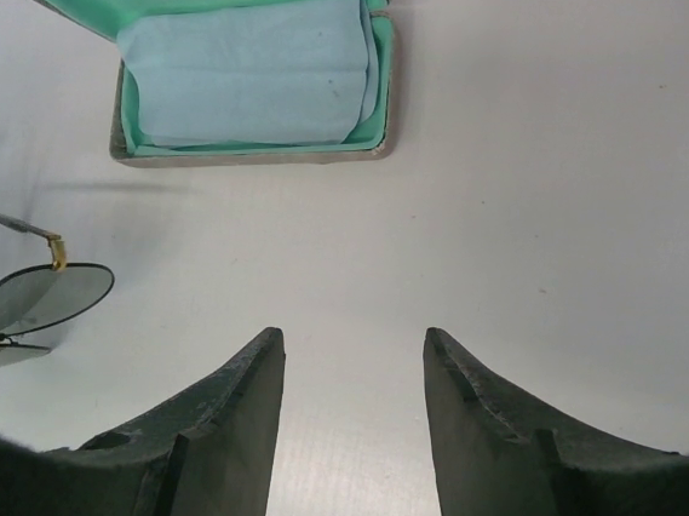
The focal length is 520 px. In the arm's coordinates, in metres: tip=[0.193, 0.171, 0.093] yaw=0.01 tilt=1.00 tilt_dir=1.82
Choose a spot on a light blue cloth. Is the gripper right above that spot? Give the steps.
Light blue cloth: pixel (253, 74)
Where the gripper would land: (424, 329)
Offset right in the picture ≈ -0.087 m
Offset up in the picture ≈ 0.129 m
Picture right, in the arm's axes = (cos(yaw), sin(yaw)) = (cos(0.01), sin(0.01)) = (1.000, 0.010)
Picture up, in the arm's axes = (-sin(yaw), cos(yaw)) = (-0.010, 1.000)
Move = offset right × picture right + offset up × picture up = -0.087 × (1.000, 0.010) + 0.129 × (-0.010, 1.000) = (-0.088, 0.128) m
Target = tip + move = (0.193, 0.171) + (-0.088, 0.128) = (0.105, 0.299) m
Length of the move = √((-0.088)² + 0.128²) = 0.155 m
Lined up (within 0.02 m)? 0.155 ≥ 0.02, so no
